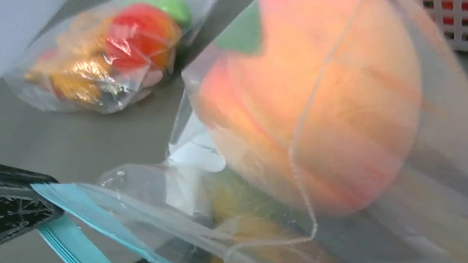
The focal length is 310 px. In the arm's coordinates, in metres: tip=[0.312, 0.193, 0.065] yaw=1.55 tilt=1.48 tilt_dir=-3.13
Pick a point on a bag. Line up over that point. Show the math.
Bag: pixel (104, 59)
Going straight down, the gripper lands at: (283, 254)
Gap right in the picture ≈ -0.160 m
Gap up in the picture ≈ 0.208 m
Picture right, in the arm's axes = (cos(yaw), sin(yaw)) = (cos(1.55), sin(1.55)) = (0.021, 1.000)
Picture up, in the arm's axes = (-sin(yaw), cos(yaw)) = (-1.000, 0.021)
Move = gap right × picture right + gap up × picture up = -0.160 × (0.021, 1.000) + 0.208 × (-1.000, 0.021) = (-0.211, -0.156) m
New position = tip + move = (0.312, 0.193) + (-0.211, -0.156) = (0.101, 0.037) m
Distance to move = √((-0.211)² + (-0.156)²) = 0.262 m
Already lined up (within 0.02 m)? 0.262 ≥ 0.02, so no
